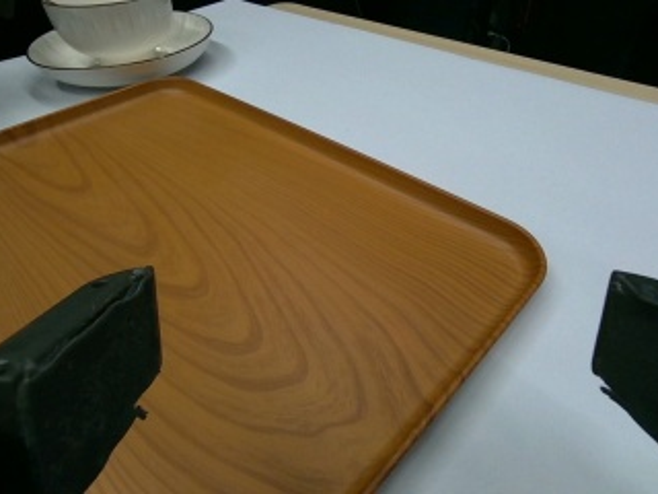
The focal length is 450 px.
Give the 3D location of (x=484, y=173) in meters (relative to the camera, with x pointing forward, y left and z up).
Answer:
(0.301, -0.105, 0.049)

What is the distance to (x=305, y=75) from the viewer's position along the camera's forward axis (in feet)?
1.413

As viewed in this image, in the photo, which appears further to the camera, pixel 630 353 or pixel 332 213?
pixel 332 213

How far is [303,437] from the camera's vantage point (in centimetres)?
17.3

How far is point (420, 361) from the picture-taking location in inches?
7.69

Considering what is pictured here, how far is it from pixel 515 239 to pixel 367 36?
34.7 centimetres

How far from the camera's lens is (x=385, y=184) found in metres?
0.291

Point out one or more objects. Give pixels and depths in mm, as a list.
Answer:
- wooden tray [153, 237]: 261 mm

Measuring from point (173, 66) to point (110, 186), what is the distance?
0.180 metres

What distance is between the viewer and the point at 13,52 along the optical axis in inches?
20.95

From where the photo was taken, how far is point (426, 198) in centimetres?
27.5

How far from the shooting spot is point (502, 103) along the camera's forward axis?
1.212 ft

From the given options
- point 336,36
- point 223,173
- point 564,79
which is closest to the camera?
point 223,173

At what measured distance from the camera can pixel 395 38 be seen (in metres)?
0.494

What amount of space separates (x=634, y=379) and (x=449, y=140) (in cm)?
27.5

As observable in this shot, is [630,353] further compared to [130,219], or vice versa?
[130,219]

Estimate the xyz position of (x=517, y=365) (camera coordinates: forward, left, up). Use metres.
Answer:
(0.196, -0.083, -0.052)

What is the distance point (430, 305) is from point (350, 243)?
5.9cm
